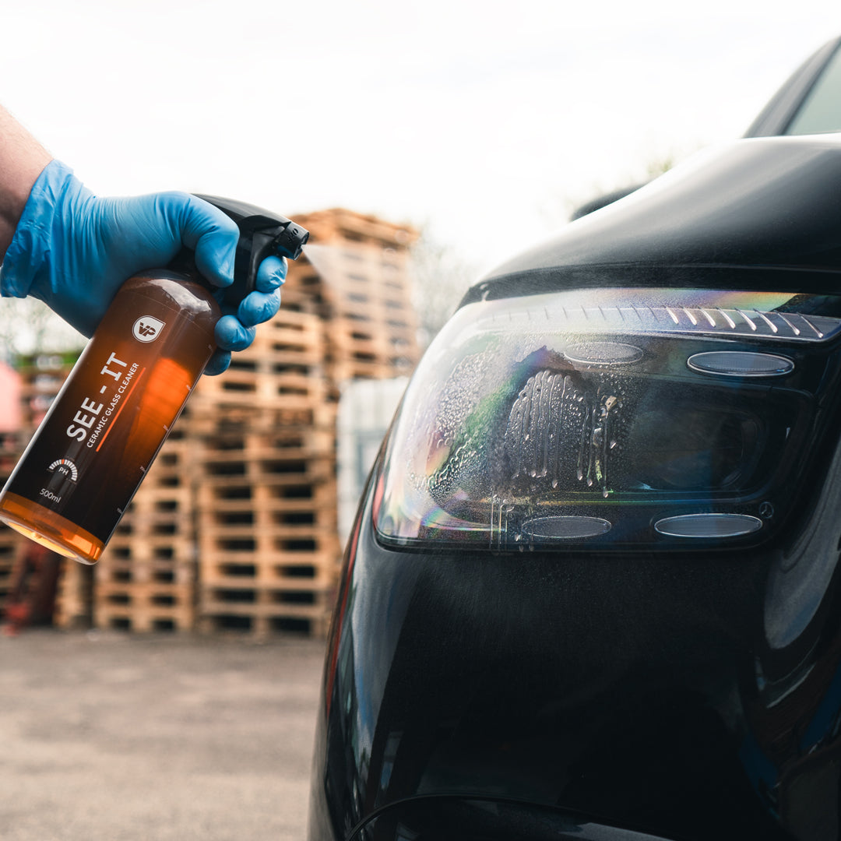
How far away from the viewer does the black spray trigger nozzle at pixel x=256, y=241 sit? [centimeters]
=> ~86.0 cm
